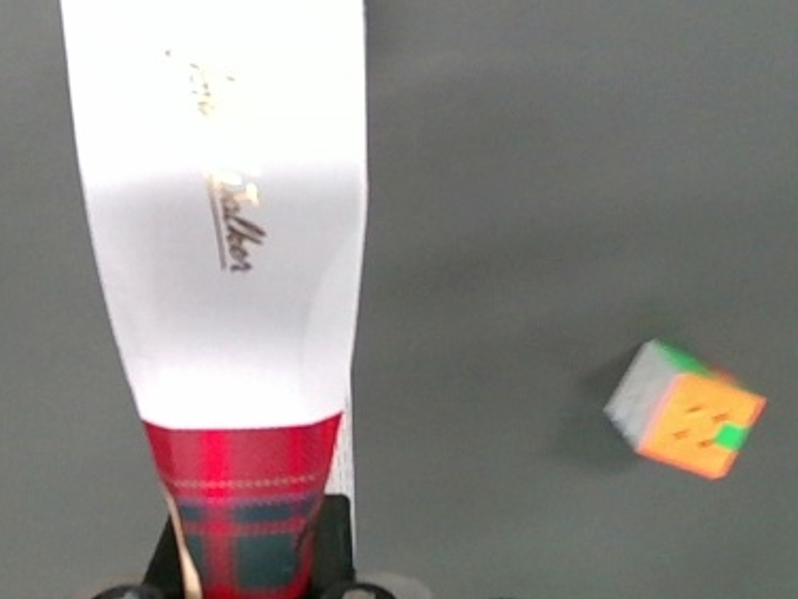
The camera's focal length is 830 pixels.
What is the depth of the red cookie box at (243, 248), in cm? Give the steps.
Physical span ≈ 3.8 cm
Edge pixels: (94, 252), (361, 246)
Span in the image = √((361 - 94)² + (252 - 246)²) = 267 px
Distance from the camera = focal length × physical span / span in the image = 830 × 3.8 / 267 = 11.8 cm
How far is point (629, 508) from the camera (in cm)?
56.8
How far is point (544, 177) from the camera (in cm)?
50.5
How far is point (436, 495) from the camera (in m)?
0.56
